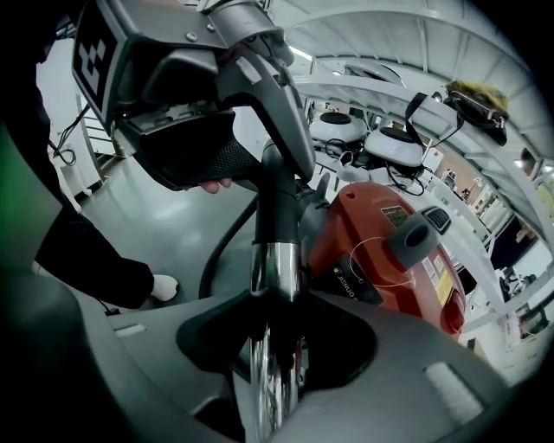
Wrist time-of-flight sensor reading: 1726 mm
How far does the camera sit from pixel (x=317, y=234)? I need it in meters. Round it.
0.17
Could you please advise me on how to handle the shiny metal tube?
Grip it firmly around its shaft and move it smoothly so that it doesn't knock into anything nearby.
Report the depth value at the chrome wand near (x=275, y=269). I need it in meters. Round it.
0.10
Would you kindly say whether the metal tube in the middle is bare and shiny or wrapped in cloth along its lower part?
Bare and shiny
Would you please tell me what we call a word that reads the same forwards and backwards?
A palindrome
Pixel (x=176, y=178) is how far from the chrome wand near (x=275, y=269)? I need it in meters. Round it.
0.10
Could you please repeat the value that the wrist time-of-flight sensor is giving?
The wrist time-of-flight sensor reads 1726 mm.
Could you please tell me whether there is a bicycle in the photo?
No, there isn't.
